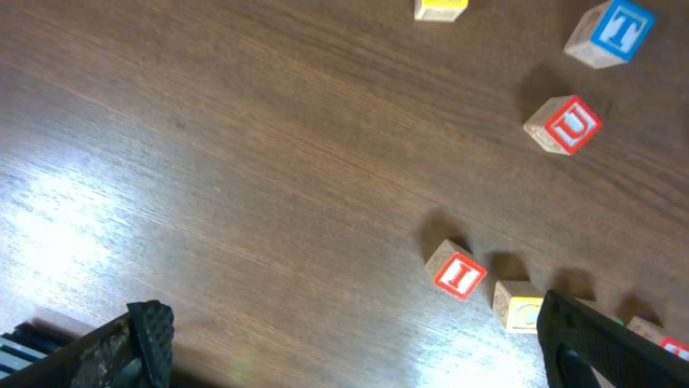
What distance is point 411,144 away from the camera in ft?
0.90

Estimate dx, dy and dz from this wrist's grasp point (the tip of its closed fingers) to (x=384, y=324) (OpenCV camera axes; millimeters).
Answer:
(36, 81, 211)

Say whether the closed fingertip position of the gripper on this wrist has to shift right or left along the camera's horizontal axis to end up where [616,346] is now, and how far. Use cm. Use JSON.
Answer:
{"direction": "right", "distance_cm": 5.3}

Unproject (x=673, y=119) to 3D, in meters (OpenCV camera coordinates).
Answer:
(0.249, -0.057, 0.263)

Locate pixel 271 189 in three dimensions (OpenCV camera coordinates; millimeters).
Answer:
(-60, -5, 286)

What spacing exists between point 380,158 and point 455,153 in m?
0.06

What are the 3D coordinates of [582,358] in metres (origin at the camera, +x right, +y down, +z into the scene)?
(0.051, 0.035, 0.074)

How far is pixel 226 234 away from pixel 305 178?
83 millimetres

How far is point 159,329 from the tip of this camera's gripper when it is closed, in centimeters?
4.6

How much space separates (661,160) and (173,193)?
0.39 meters

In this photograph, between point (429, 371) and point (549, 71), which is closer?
point (549, 71)

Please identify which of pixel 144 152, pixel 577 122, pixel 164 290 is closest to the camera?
pixel 577 122

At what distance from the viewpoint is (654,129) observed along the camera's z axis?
0.870 ft

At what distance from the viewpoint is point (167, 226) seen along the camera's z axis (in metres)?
0.30

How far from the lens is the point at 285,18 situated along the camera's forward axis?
25.9cm

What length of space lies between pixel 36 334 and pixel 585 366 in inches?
16.95

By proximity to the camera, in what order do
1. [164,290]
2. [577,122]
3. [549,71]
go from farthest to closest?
[164,290] > [549,71] > [577,122]

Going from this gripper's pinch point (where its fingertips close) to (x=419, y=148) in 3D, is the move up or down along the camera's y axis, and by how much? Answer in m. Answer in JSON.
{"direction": "up", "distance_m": 0.070}

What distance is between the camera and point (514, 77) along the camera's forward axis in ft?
0.86

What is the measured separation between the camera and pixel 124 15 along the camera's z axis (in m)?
0.26

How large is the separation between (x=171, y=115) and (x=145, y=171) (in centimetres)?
5.2

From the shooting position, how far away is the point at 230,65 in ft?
0.88

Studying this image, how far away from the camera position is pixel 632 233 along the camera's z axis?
0.923ft

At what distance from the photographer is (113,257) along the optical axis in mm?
304

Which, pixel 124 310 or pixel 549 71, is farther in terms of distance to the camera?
pixel 124 310

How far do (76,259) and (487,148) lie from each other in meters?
0.36

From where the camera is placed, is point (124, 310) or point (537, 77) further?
point (124, 310)
